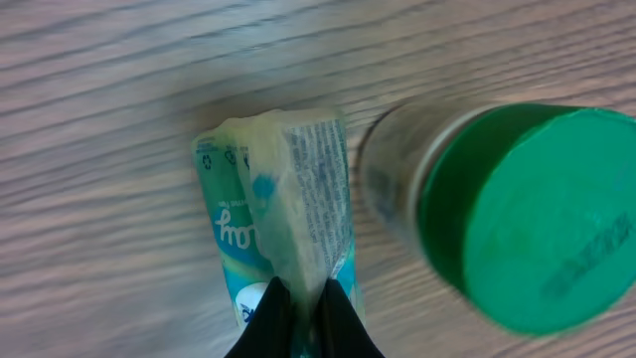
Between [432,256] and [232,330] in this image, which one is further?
[232,330]

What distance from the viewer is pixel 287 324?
7.2 cm

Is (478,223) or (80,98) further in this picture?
(80,98)

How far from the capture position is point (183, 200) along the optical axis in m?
0.148

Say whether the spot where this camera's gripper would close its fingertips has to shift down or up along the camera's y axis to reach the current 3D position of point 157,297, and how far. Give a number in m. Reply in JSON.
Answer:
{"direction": "down", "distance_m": 0.024}

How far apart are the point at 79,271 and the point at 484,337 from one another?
0.763ft

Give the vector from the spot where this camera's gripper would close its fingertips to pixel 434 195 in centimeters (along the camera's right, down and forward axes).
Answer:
(3.8, -2.9, 0.7)

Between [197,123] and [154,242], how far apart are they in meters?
0.059

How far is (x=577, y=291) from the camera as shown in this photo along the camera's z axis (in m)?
0.095

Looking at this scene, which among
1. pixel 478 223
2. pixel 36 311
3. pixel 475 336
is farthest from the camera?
pixel 475 336

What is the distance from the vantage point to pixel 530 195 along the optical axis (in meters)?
0.086

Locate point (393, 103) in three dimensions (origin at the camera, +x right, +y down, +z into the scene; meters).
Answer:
(0.038, -0.036, 0.158)

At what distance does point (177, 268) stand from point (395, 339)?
13.1 centimetres

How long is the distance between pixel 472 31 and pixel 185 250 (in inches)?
6.93

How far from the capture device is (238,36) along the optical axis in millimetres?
137

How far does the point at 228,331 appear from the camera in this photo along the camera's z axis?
0.168 metres

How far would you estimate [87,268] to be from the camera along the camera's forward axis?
0.481ft

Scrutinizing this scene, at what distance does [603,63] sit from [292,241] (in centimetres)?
20.7

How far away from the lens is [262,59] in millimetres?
141

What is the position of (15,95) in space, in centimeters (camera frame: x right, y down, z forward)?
(-11.8, -3.2, 12.6)

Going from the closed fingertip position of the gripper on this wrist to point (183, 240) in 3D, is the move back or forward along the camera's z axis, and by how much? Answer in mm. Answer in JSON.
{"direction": "forward", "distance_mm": 58}

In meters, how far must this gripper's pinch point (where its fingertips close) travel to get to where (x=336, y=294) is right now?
0.017

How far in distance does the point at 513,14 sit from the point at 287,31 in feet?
0.376

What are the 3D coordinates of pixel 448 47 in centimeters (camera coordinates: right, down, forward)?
(6.5, -6.4, 15.7)

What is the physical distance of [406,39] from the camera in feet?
0.499

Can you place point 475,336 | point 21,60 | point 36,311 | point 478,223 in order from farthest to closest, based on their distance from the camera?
point 475,336, point 36,311, point 21,60, point 478,223
